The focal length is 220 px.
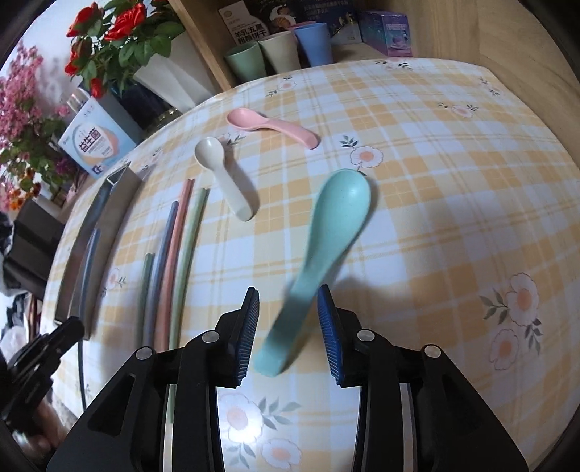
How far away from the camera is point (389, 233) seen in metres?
0.14

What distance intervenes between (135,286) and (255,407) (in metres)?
0.17

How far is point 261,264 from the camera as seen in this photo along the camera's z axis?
0.534 feet

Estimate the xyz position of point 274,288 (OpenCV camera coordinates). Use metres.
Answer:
(-0.008, 0.032, 0.150)

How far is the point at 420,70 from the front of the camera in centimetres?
23.8

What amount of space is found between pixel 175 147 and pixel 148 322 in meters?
0.28

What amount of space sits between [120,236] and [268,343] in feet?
0.88

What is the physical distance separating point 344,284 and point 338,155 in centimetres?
11.9

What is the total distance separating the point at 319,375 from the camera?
114 mm

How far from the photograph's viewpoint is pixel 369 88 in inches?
9.39

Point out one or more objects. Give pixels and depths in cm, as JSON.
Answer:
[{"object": "teal spoon", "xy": [326, 236], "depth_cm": 14.9}]

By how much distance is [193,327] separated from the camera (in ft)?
0.51

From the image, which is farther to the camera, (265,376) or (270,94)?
(270,94)

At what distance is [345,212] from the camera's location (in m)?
0.15

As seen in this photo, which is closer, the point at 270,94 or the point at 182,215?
the point at 182,215

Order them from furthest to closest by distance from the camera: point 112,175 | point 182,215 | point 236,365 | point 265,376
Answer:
point 112,175 → point 182,215 → point 265,376 → point 236,365

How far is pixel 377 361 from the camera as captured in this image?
6.0 centimetres

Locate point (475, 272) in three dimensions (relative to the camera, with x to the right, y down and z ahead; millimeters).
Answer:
(125, 20, 107)
